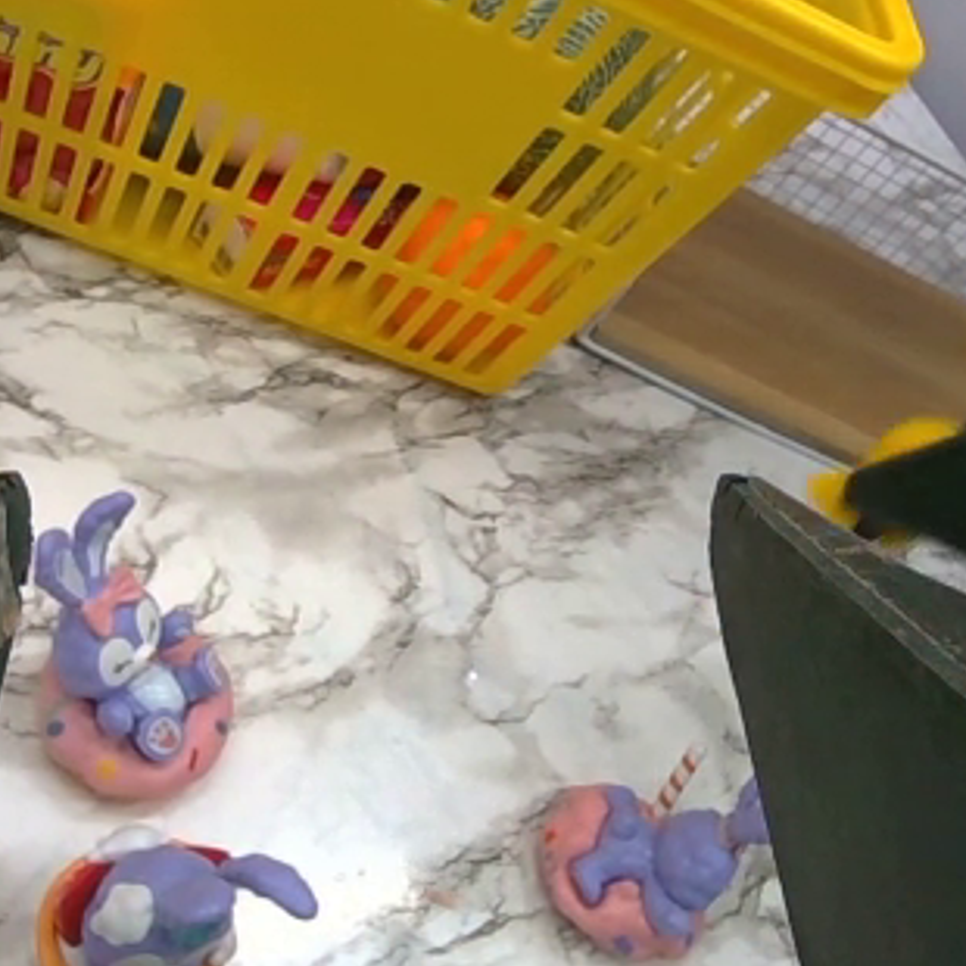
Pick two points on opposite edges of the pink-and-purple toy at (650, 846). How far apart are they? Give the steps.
Real size: about 6.1 cm
Opposite edges: (569, 789), (719, 895)
Size in pixels = sqrt((719 - 569)^2 + (895 - 789)^2) = 184 px
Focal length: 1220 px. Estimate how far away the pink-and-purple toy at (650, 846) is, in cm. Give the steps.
Depth = focal length * real size / size in pixels = 1220 * 6.1 / 184 = 40.4 cm
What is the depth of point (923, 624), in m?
0.096
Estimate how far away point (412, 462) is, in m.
0.518
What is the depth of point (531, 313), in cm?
50.0
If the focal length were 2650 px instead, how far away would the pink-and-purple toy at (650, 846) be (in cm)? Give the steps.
Depth = focal length * real size / size in pixels = 2650 * 6.1 / 184 = 87.9 cm
